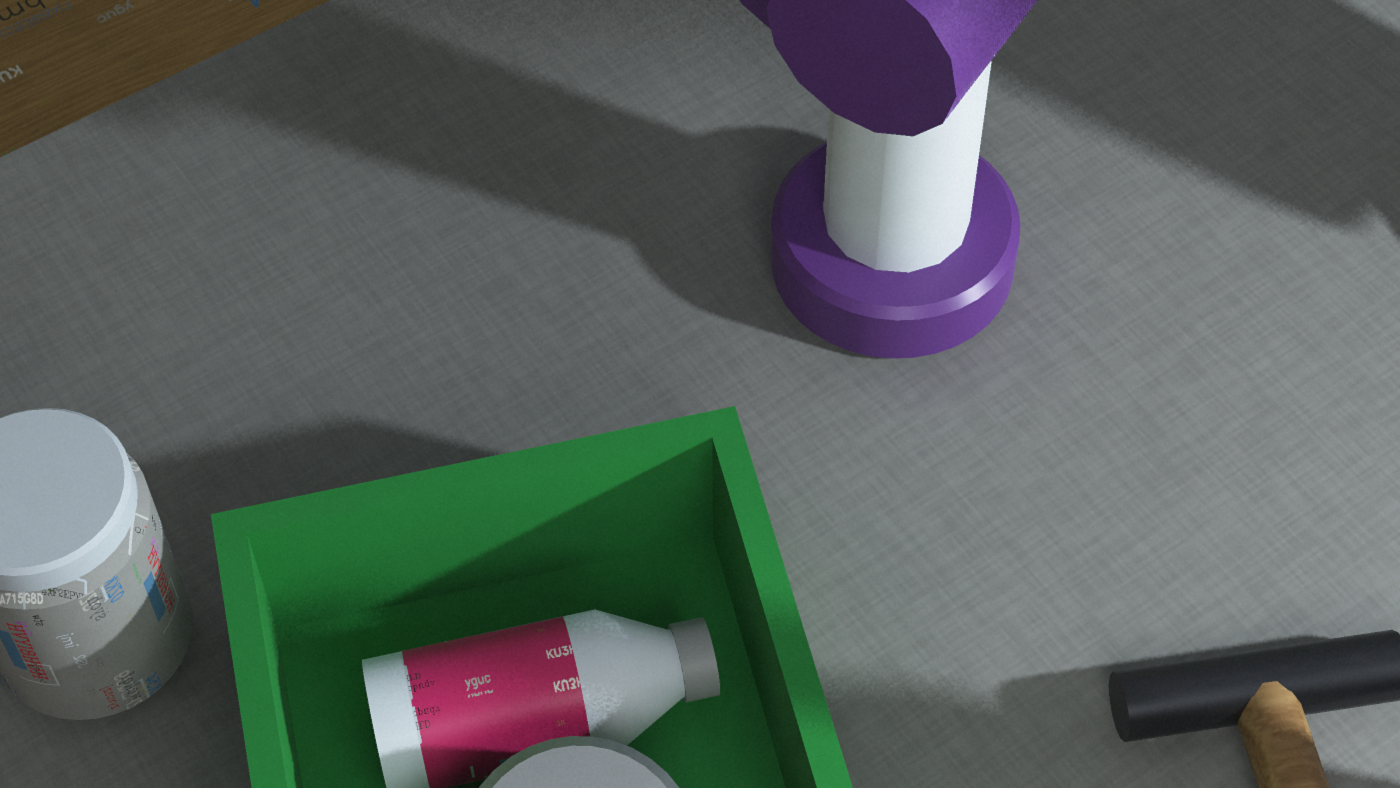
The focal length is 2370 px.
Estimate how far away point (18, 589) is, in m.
0.829
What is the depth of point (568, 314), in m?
1.020
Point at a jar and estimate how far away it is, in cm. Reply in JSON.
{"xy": [83, 571], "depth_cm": 83.2}
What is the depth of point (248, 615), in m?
0.850
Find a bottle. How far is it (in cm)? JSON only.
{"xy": [529, 692], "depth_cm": 85.6}
